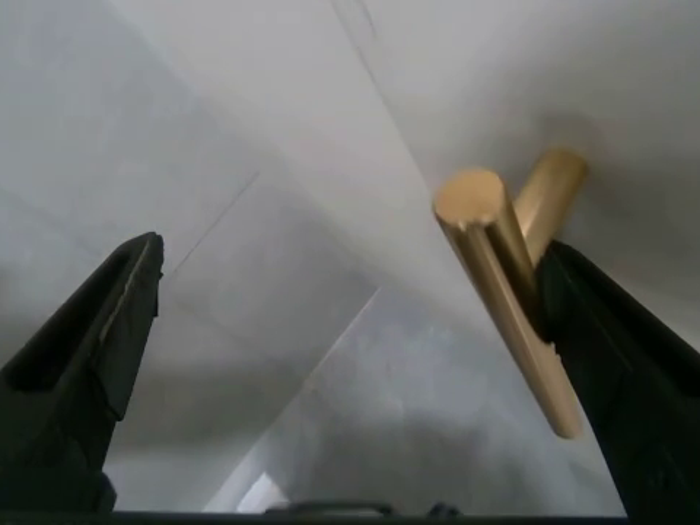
[request] how much behind the surface at <697, 92> is the surface at <413, 477>
Roughly is fine.
[reply] 65 cm.
[request] Range to the surface at <616, 134>? Roughly is fine.
[reply] 15 cm.
[request] Need the closer of the surface at <369, 390> and the surface at <626, 225> to the camera.
[reply] The surface at <626, 225>.
